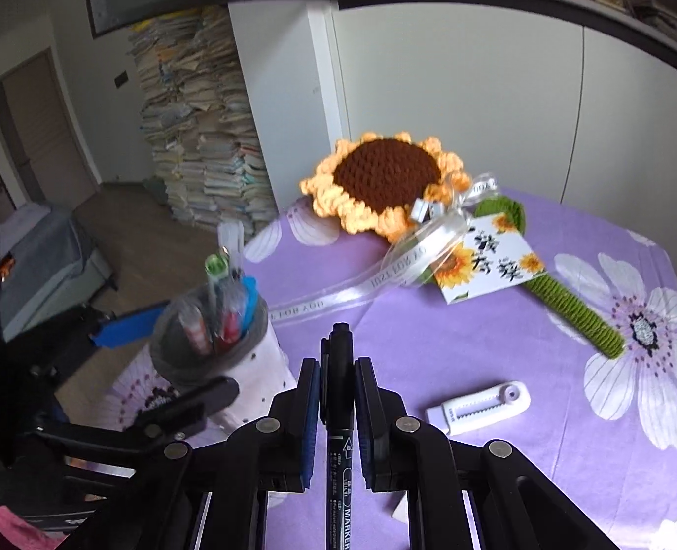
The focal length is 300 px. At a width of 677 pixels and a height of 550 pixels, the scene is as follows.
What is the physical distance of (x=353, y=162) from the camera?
13.60 inches

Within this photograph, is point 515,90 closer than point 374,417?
No

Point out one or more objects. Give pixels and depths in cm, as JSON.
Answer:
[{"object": "black marker", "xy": [338, 473], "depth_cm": 9.4}, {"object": "printed card", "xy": [487, 261], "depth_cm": 25.7}, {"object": "crocheted sunflower", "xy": [388, 183], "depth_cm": 31.9}, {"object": "green stem", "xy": [571, 306], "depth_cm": 21.4}]

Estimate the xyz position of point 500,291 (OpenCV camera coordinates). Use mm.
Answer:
(157, 14, 264)

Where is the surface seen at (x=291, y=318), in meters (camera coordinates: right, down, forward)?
(-0.043, 0.039, 0.275)

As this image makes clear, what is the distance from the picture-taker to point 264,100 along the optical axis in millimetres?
667

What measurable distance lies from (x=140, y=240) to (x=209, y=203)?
618 millimetres

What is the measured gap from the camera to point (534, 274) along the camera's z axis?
23.6 cm

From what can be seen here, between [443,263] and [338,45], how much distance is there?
1.923 ft

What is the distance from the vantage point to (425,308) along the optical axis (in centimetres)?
26.3

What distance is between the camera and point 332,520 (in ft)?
0.28

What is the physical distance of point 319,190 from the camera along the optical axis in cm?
34.6

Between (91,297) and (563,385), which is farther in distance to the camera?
(91,297)

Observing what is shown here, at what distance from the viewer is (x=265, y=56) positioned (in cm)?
57.0

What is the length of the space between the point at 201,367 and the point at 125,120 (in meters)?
2.57

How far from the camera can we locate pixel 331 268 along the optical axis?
320 millimetres

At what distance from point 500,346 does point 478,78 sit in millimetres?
522

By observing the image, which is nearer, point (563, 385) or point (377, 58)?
point (563, 385)
